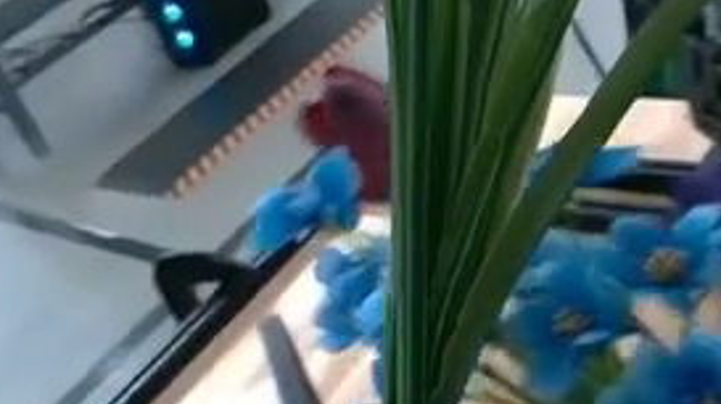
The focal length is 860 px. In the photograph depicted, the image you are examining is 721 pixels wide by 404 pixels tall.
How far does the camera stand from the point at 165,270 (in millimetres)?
733

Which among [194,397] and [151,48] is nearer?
[194,397]

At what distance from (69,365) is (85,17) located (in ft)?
6.321

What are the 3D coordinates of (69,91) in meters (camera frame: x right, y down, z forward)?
(-1.305, -0.488, 3.902)

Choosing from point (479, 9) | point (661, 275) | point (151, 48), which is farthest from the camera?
point (151, 48)

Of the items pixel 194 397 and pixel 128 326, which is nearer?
pixel 194 397

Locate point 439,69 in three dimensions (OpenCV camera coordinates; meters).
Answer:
(0.009, -0.014, 0.098)

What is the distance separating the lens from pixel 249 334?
26.49 inches

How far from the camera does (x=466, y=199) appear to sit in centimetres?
10.1

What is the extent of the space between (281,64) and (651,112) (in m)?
2.721

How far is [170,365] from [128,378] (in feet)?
0.111

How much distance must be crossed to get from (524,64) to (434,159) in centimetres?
1.5

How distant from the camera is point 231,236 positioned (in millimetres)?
2472

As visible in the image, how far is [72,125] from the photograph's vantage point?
11.753 ft

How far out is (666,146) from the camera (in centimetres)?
68.4

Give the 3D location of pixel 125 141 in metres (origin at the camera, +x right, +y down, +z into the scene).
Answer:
(-0.887, -0.221, 3.262)

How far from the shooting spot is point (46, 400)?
6.993 ft

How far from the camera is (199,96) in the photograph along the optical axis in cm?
337.5

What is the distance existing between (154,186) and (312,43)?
920 millimetres

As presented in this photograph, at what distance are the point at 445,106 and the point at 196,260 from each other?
63.3 centimetres

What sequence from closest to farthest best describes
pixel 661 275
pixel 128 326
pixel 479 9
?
pixel 479 9 < pixel 661 275 < pixel 128 326

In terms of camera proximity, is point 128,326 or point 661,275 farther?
point 128,326

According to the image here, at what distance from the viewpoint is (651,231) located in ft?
0.679
